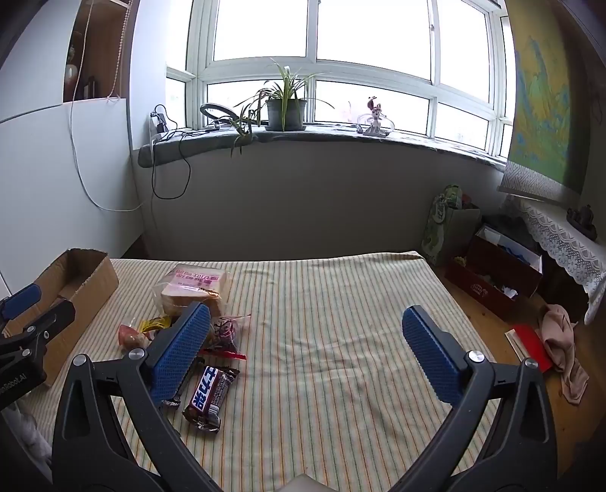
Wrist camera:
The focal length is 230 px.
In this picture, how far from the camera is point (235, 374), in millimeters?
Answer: 217 millimeters
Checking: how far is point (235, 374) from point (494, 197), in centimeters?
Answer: 119 centimeters
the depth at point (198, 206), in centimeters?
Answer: 74 centimeters
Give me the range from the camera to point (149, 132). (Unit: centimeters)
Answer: 71 centimeters
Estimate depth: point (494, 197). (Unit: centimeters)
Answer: 81 centimeters
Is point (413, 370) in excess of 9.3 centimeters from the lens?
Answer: yes
